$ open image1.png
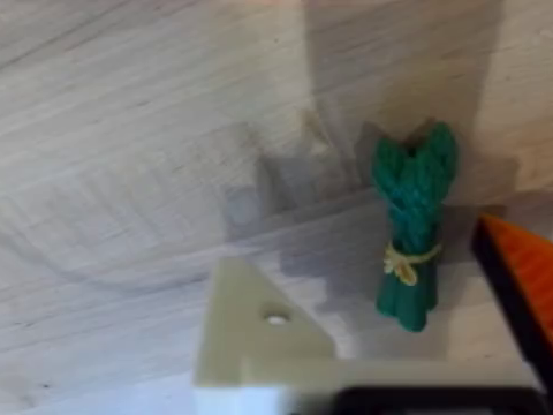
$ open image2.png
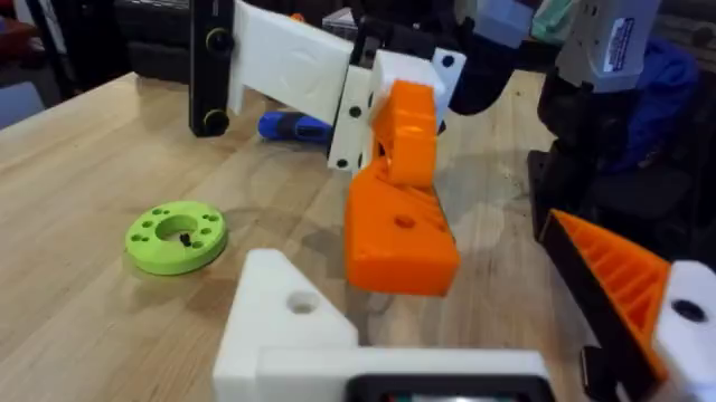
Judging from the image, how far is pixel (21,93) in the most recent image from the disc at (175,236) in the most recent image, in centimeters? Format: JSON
{"result_cm": 127.1}

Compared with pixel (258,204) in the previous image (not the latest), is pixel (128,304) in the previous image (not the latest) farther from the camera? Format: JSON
{"result": true}

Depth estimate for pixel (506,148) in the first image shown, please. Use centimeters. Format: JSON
{"result_cm": 17.6}

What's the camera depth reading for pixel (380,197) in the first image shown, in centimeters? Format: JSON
{"result_cm": 19.0}

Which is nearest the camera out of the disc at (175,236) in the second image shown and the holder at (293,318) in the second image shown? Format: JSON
{"result": "holder"}

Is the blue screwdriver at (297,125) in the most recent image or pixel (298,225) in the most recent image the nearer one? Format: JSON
{"result": "pixel (298,225) in the most recent image"}

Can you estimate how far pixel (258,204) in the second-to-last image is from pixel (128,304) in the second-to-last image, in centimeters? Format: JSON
{"result_cm": 9.5}

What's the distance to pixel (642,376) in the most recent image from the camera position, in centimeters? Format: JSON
{"result_cm": 13.2}

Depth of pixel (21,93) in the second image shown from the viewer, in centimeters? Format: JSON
{"result_cm": 126.1}

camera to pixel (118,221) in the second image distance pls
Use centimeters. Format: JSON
{"result_cm": 41.8}

